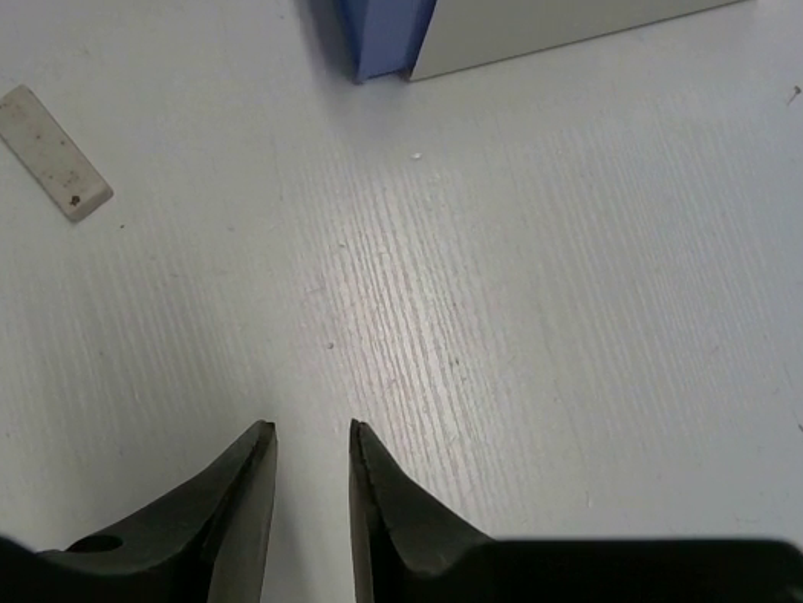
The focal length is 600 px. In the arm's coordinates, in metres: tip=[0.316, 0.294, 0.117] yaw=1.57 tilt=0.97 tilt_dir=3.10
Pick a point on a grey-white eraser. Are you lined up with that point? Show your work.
Grey-white eraser: pixel (25, 124)
Spot straight below the gripper: (304, 430)
Error right in the image ≈ -0.116 m
Error up in the image ≈ 0.123 m
Image right, in the arm's axes = (cos(yaw), sin(yaw)) = (cos(1.57), sin(1.57)) = (0.001, 1.000)
Image up, in the arm's axes = (-sin(yaw), cos(yaw)) = (-1.000, 0.001)
Move = error right × image right + error up × image up = -0.116 × (0.001, 1.000) + 0.123 × (-1.000, 0.001) = (-0.123, -0.116) m
New position = tip + move = (0.316, 0.294) + (-0.123, -0.116) = (0.193, 0.178) m
Length of the move = √((-0.123)² + (-0.116)²) = 0.169 m
Lined up (within 0.02 m)? 0.169 ≥ 0.02, so no
